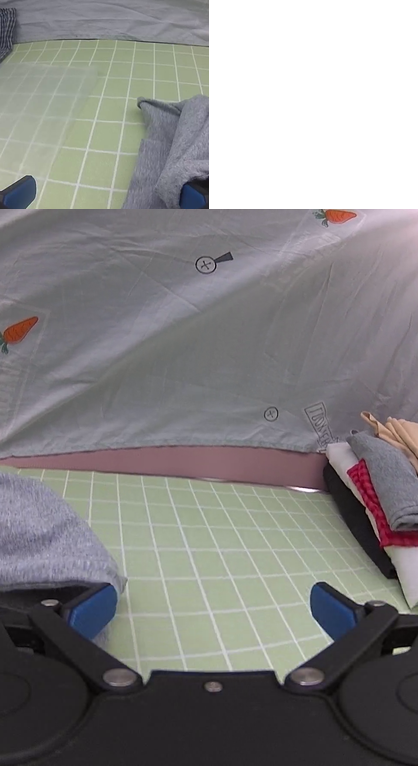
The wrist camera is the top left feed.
[request] How far away does the translucent sheet at pixel <41, 102> sit from the point where this was shot?
[A] 32.3 centimeters [B] 16.0 centimeters
[reply] A
[request] The green grid mat at pixel <104, 78> — depth?
[A] 16.3 centimeters [B] 34.8 centimeters
[reply] B
[request] distance camera pixel <154, 116>
[A] 24.3 centimeters [B] 13.4 centimeters
[reply] A
